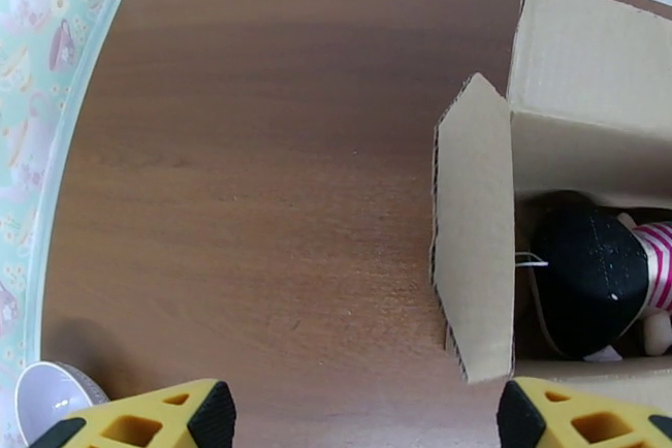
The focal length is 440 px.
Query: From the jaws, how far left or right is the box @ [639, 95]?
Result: right 14.6 centimetres
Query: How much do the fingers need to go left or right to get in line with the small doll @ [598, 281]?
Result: right 14.4 centimetres
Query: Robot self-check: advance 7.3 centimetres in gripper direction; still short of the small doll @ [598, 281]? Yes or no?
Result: yes
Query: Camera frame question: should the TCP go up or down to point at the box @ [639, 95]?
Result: up
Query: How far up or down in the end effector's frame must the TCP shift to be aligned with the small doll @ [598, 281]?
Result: down 8.3 centimetres
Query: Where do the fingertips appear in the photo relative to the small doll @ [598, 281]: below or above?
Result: below
